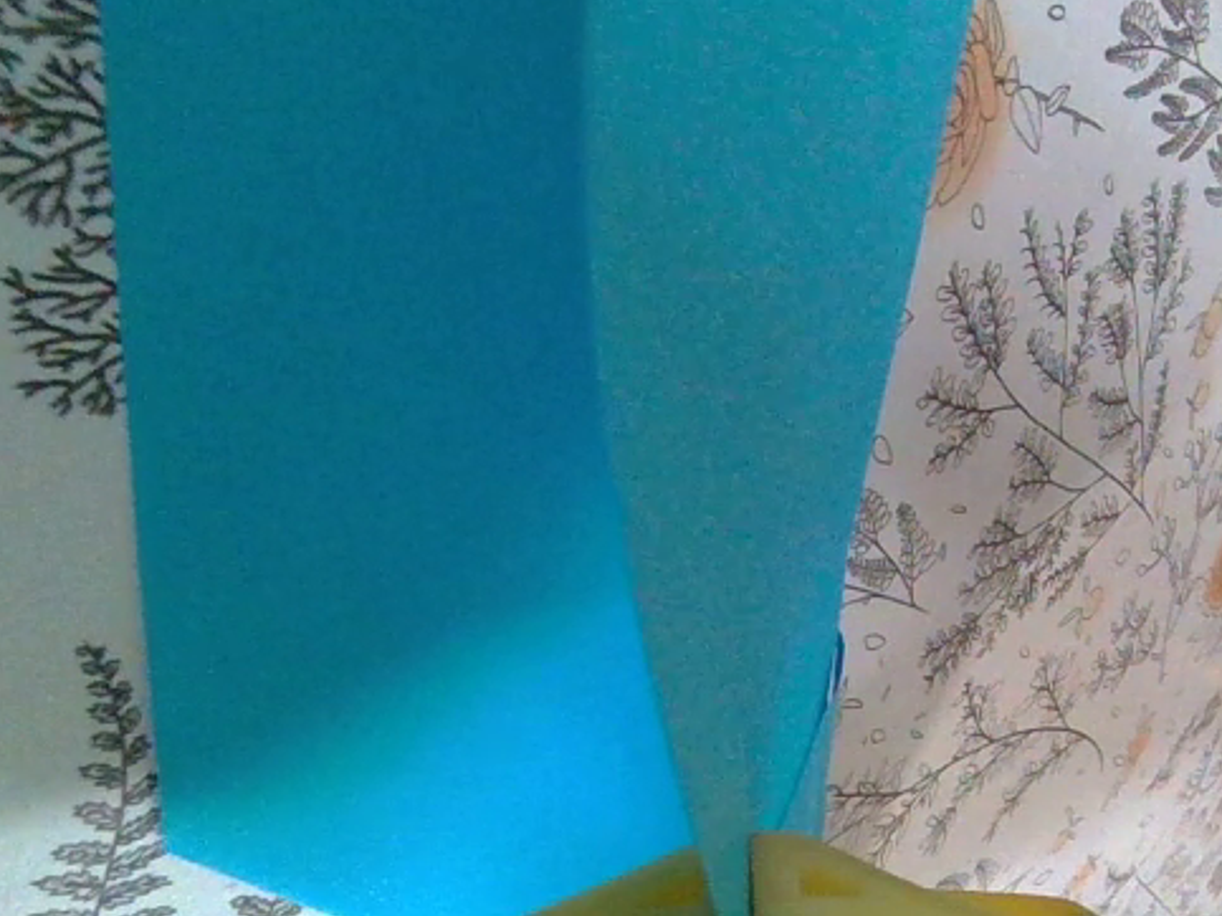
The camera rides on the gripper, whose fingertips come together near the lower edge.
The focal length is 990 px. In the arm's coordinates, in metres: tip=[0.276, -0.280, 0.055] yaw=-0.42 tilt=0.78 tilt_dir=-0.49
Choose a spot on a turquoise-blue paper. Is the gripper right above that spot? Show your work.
Turquoise-blue paper: at (489, 193)
Going straight down, the gripper lands at: (564, 736)
Error right in the picture ≈ 0.002 m
Error up in the picture ≈ 0.059 m
Picture right, in the arm's axes = (cos(yaw), sin(yaw)) = (cos(-0.42), sin(-0.42)) = (0.913, -0.408)
Picture up, in the arm's axes = (-sin(yaw), cos(yaw)) = (0.408, 0.913)
Move = error right × picture right + error up × picture up = 0.002 × (0.913, -0.408) + 0.059 × (0.408, 0.913) = (0.026, 0.053) m
New position = tip + move = (0.276, -0.280) + (0.026, 0.053) = (0.302, -0.227) m
Length of the move = √(0.026² + 0.053²) = 0.059 m
Lined up (within 0.02 m)? 0.059 ≥ 0.02, so no
